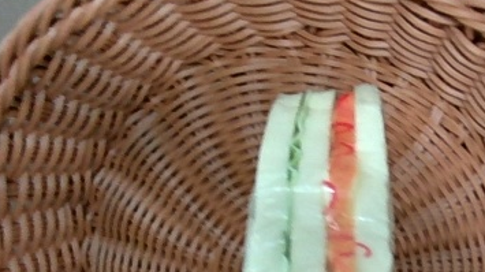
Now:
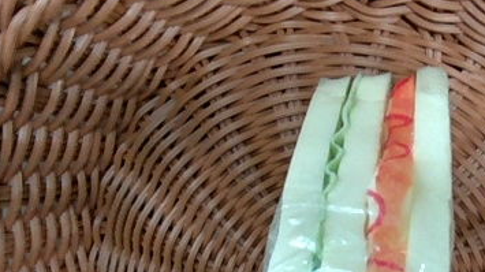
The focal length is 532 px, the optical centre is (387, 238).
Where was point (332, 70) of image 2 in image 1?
[287, 86]
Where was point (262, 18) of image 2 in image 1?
[229, 45]
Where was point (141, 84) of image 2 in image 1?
[128, 99]
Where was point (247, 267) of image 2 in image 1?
[218, 251]
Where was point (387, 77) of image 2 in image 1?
[332, 92]
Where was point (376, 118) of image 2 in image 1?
[325, 124]
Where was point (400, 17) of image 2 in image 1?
[342, 43]
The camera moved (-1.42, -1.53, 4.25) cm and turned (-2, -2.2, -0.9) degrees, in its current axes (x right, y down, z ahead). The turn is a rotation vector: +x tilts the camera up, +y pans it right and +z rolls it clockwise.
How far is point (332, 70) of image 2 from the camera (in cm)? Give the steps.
In image 1: (287, 86)
Lens distortion: small
Without the rotation = (287, 86) rotated by (2, 2.2, 0.9) degrees = (310, 65)
Disparity in x = 310 − 332 = -22 px
Pixels from centre = 310 − 387 = -77 px
Depth = (focal length × move right − pixels from centre × move ahead) / disparity = (532 × (-1.42) − (-77) × 4.25) / (-22) = (-755.44 − (-327.25)) / (-22) = -428.19 / (-22) = 19.5 cm
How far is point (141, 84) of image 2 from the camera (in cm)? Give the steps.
In image 1: (128, 99)
Lens distortion: small
Without the rotation = (128, 99) rotated by (2, 2.2, 0.9) degrees = (153, 78)
Disparity in x = 153 − 141 = 12 px
Pixels from centre = 153 − 387 = -234 px
Depth = (focal length × move right − pixels from centre × move ahead) / disparity = (532 × (-1.42) − (-234) × 4.25) / 12 = (-755.44 − (-994.5)) / 12 = 239.06 / 12 = 19.9 cm
